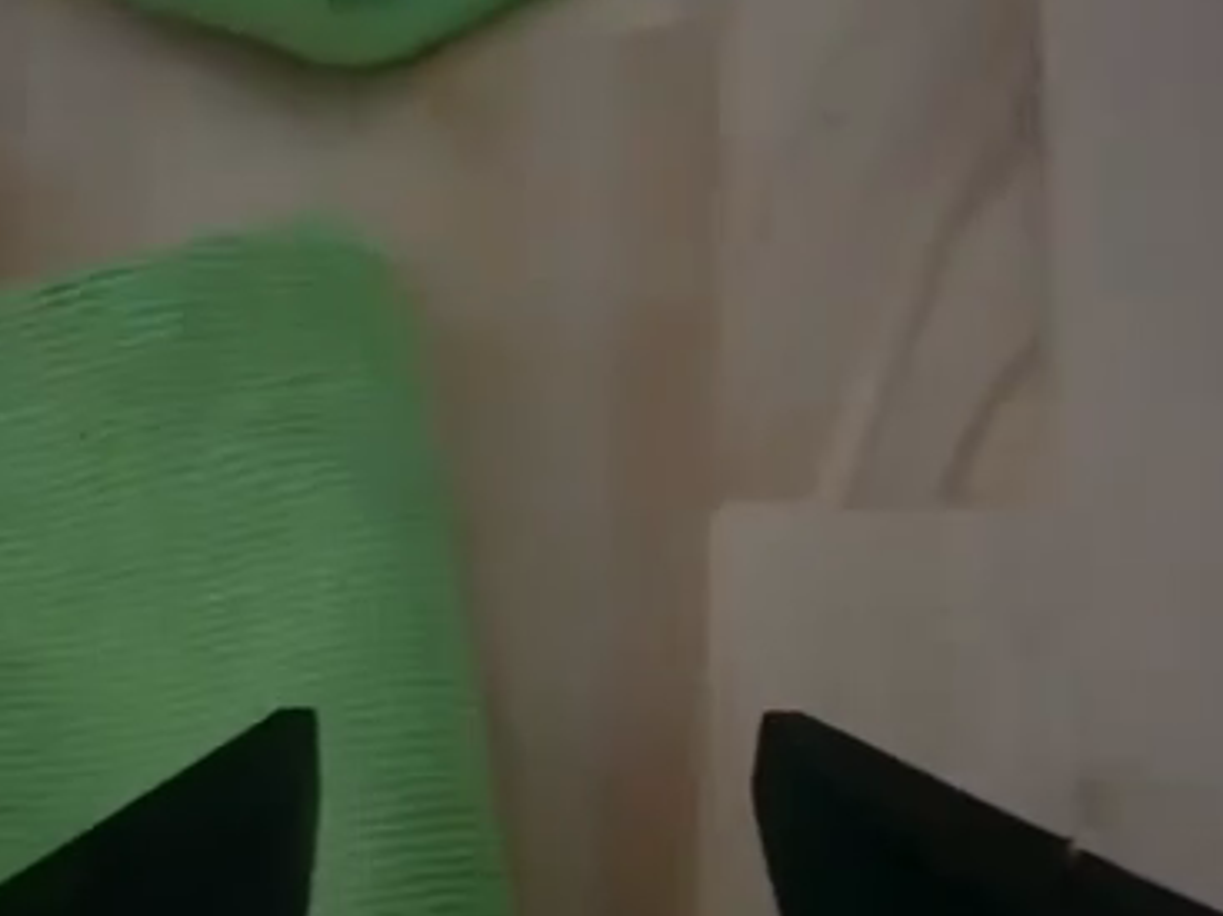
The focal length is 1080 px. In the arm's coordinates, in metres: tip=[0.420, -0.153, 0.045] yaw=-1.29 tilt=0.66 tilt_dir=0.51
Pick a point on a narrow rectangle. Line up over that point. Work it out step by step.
Narrow rectangle: pixel (84, 611)
Spot straight below the gripper: (591, 809)
Offset right in the image ~ -0.068 m
Offset up in the image ~ 0.026 m
Image right, in the arm's axes = (cos(yaw), sin(yaw)) = (cos(-1.29), sin(-1.29)) = (0.277, -0.961)
Image up, in the arm's axes = (-sin(yaw), cos(yaw)) = (0.961, 0.277)
Move = offset right * image right + offset up * image up = -0.068 * (0.277, -0.961) + 0.026 * (0.961, 0.277) = (0.006, 0.073) m
New position = tip + move = (0.420, -0.153) + (0.006, 0.073) = (0.426, -0.080) m
Distance to move = sqrt(0.006**2 + 0.073**2) = 0.073 m
Lined up before moving (within 0.02 m)? 0.073 >= 0.02, so no
